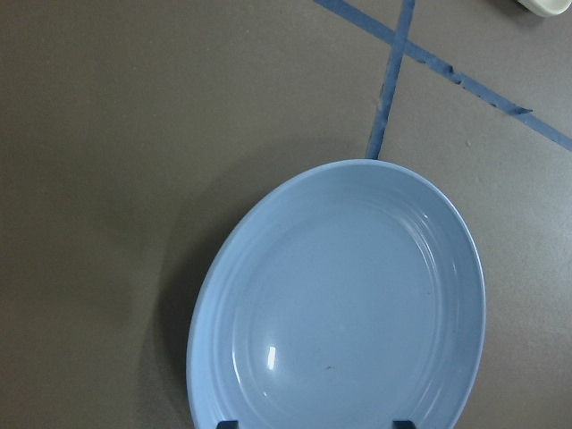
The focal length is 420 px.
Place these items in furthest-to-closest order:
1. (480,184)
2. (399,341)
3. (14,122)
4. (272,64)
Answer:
(480,184) > (399,341) > (272,64) > (14,122)

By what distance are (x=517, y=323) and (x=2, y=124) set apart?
1.208ft

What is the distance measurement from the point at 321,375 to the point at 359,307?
47 mm

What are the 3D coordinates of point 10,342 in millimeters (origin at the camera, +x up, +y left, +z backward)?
(-55, 120, -180)

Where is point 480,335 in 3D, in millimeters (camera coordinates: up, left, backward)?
(-80, -131, -280)

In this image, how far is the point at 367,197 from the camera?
0.25 meters

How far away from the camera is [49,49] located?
0.595ft

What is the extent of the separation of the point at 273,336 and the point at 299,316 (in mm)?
19

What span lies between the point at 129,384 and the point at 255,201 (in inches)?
4.37

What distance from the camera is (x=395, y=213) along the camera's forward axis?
10.38 inches

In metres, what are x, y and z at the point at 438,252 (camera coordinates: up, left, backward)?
(-0.024, -0.102, -0.280)

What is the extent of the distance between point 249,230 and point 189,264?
1.45 inches

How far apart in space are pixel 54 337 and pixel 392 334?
19.5 centimetres

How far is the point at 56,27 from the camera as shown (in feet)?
0.60

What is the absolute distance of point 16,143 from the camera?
17.7 centimetres

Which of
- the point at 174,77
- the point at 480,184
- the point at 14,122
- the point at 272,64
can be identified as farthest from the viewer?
the point at 480,184

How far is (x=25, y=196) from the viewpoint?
7.07 inches

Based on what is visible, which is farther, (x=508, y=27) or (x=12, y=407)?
(x=508, y=27)

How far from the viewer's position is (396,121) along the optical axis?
270mm

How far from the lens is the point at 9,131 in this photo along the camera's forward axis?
17.6cm

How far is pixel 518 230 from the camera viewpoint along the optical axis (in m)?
0.33

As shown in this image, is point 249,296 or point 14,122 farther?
point 249,296

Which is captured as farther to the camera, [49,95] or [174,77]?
[174,77]
